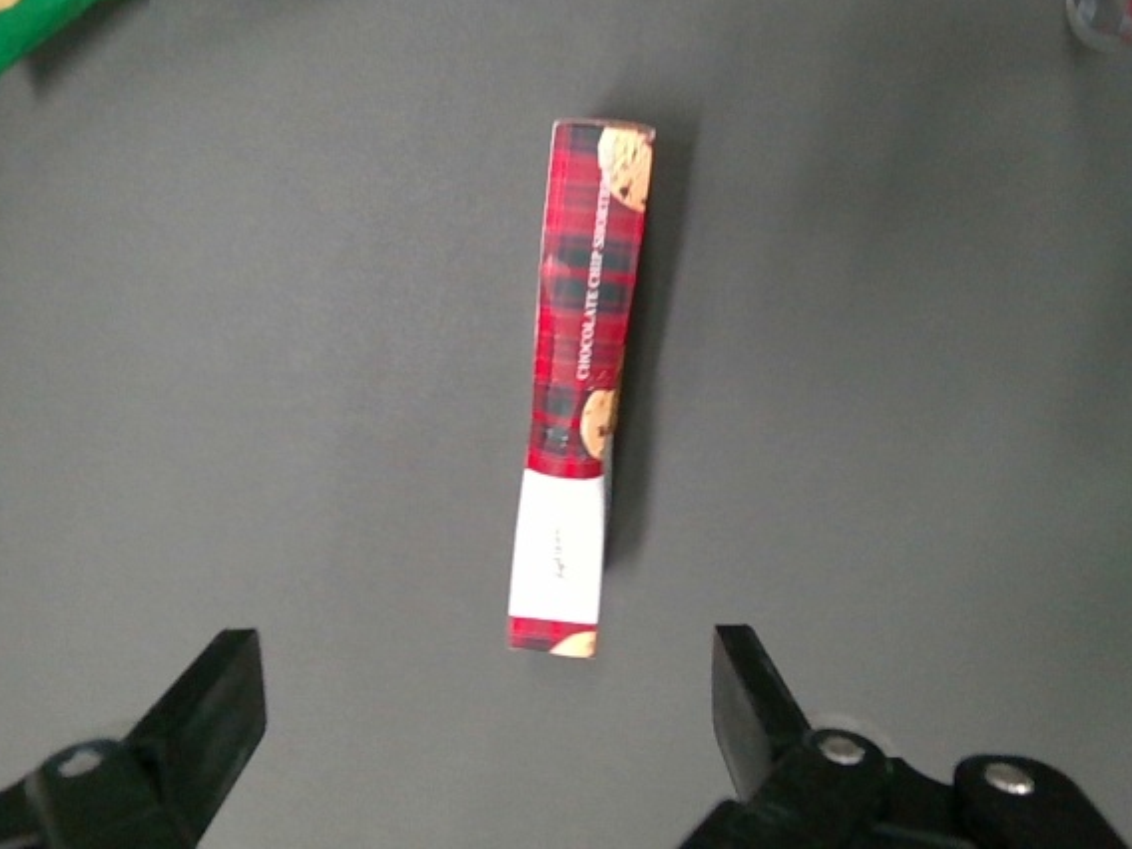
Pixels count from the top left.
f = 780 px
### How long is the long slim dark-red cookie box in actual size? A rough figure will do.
23 cm.

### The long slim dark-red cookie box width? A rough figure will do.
4 cm.

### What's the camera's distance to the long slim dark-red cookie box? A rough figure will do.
32 cm.

